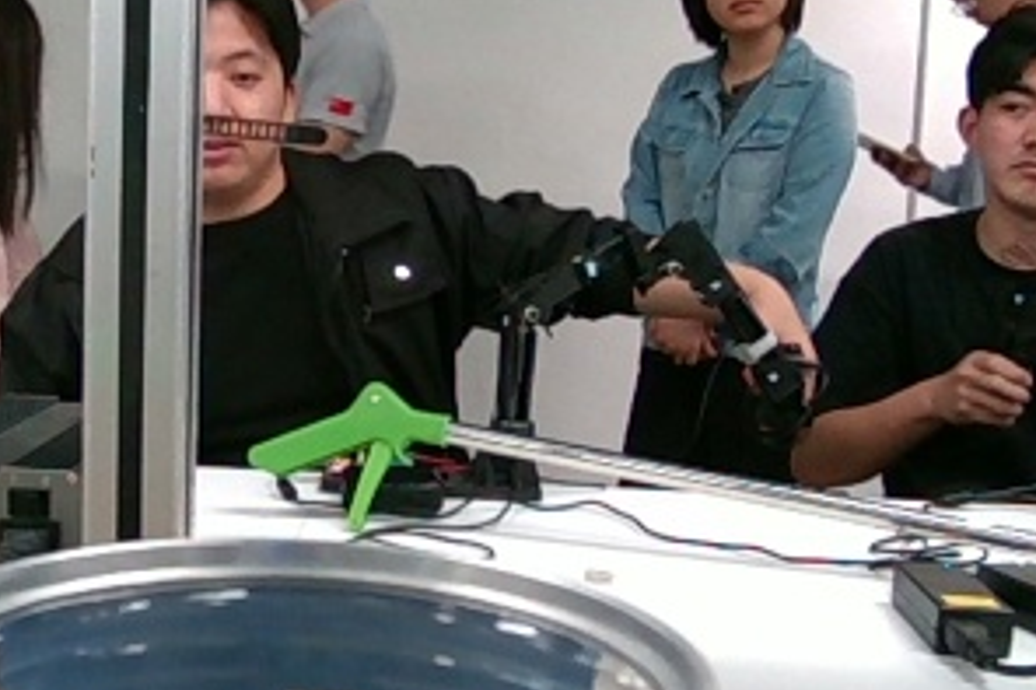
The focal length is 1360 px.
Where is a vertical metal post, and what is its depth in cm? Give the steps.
Location: (127, 68)
Opposite edges: (91, 23), (200, 25)
Size in the image = √((200 − 91)² + (25 − 23)²) = 109 px
True size ≈ 4.2 cm
Depth = focal length × true size / size in the image = 1360 × 4.2 / 109 = 52.4 cm
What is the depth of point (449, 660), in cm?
14.4
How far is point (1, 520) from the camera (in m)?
0.67
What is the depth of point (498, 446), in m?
1.05
